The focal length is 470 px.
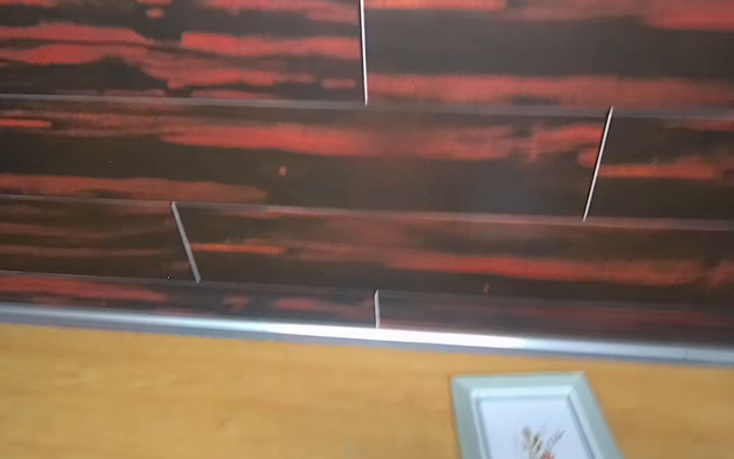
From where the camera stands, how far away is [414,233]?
1.687ft

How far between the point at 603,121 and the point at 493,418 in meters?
0.287

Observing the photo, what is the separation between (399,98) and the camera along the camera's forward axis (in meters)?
0.438

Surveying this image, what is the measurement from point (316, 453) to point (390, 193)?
0.248 meters

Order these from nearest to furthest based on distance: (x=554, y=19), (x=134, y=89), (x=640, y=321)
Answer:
(x=554, y=19) → (x=134, y=89) → (x=640, y=321)

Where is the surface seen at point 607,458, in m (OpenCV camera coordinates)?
(0.221, 0.195, 0.411)

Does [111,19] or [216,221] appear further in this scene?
[216,221]

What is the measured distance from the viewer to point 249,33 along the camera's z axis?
0.425m

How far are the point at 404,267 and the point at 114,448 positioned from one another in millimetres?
334

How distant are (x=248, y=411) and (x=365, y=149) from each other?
0.904 feet

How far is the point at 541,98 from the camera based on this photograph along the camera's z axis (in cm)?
42.1

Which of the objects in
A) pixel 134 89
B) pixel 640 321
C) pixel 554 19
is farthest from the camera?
pixel 640 321

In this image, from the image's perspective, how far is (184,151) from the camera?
500mm

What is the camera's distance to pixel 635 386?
1.629ft

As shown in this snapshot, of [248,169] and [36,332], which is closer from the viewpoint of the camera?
[248,169]

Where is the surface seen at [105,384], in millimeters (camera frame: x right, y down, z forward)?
(-282, 157, 516)

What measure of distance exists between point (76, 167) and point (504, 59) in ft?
1.497

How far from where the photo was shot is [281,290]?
1.901 feet

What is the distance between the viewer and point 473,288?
54.2 centimetres

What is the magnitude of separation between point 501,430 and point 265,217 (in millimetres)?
322

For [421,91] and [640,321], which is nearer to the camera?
[421,91]

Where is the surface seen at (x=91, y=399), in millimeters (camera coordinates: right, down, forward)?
(-287, 167, 500)

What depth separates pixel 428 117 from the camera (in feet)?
1.457
